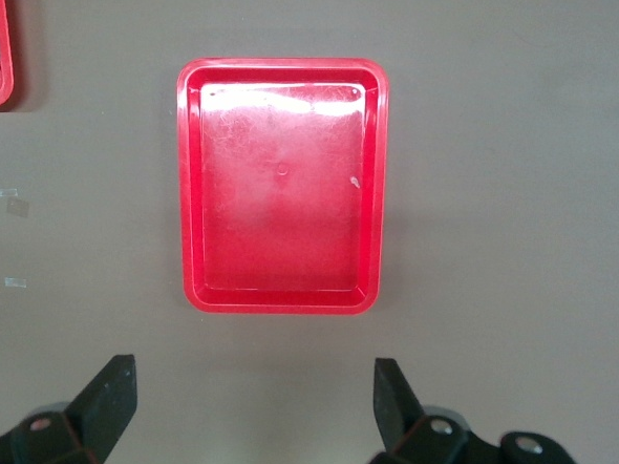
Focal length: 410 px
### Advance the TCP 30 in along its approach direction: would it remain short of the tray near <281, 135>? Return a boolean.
false

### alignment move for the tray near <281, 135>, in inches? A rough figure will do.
0 right, 5 up

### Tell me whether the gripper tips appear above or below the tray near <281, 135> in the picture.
below

